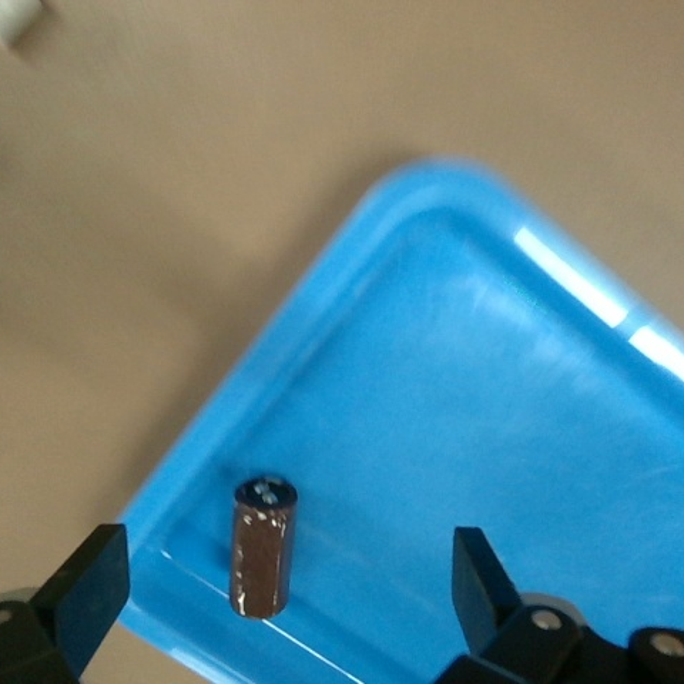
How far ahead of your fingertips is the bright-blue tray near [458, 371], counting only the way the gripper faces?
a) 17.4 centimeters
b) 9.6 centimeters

b

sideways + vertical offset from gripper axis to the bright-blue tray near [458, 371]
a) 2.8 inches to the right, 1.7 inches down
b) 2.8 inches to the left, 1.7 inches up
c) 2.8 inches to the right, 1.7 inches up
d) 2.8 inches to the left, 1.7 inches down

c

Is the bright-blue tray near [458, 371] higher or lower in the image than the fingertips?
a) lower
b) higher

b

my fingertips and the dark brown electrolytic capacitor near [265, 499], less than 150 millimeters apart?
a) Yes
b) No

a

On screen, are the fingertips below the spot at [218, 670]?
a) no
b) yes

a

